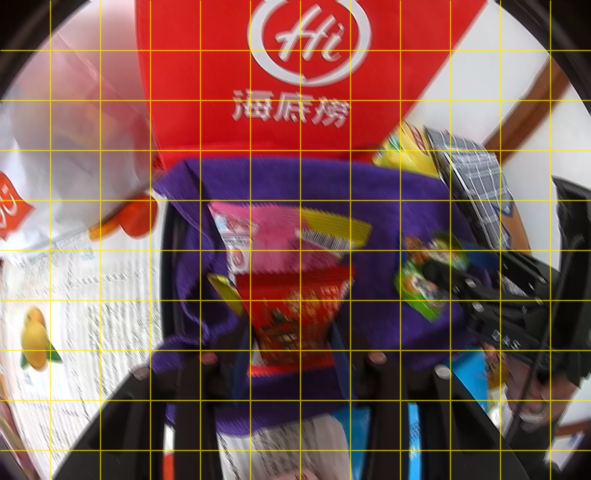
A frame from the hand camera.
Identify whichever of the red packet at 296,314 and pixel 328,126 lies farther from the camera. pixel 328,126
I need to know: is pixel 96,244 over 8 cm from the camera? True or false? True.
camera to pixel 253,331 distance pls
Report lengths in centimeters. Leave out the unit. 10.5
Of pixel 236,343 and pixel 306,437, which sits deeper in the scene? pixel 306,437
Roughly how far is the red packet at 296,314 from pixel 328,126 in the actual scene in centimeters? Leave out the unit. 16.1
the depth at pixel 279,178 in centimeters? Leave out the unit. 20.6
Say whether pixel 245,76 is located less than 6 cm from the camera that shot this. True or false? False.
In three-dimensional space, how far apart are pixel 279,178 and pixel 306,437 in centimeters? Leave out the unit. 22.8
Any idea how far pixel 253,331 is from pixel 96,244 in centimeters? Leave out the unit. 18.0
